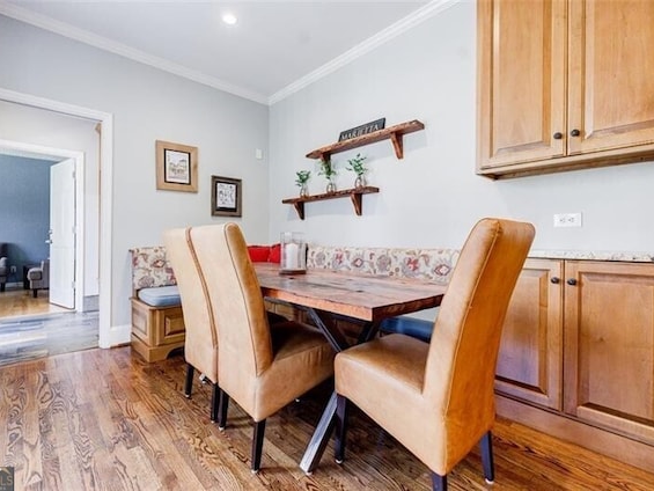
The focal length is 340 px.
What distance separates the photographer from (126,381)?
2.21 meters

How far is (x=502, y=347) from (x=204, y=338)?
1.57m

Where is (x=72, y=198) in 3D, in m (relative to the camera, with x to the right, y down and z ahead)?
(-3.28, -0.60, 4.23)

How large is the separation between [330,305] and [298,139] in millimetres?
2859

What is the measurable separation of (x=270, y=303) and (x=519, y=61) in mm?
2658

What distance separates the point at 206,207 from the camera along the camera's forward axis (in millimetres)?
3537

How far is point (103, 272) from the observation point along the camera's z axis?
2.87 m

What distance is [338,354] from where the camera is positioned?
4.55ft

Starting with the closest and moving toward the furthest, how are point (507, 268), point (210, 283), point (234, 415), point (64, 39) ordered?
1. point (507, 268)
2. point (210, 283)
3. point (234, 415)
4. point (64, 39)

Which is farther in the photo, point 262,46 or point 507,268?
point 262,46

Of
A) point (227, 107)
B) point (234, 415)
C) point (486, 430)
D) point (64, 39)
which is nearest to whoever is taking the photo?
point (486, 430)

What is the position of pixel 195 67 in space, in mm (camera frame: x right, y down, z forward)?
(-1302, -1746, 3292)

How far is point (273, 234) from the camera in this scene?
4.06 m

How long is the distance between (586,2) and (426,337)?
5.76 feet

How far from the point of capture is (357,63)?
121 inches

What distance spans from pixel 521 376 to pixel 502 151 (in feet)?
3.90

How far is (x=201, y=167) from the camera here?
349cm

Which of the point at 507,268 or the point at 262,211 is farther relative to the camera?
the point at 262,211

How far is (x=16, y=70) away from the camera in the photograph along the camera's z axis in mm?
2449

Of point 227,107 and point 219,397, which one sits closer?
point 219,397

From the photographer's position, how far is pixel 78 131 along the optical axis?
428 cm

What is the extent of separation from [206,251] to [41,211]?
23.7ft

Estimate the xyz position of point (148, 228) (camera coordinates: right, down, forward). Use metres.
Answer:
(-1.68, -0.16, 3.14)
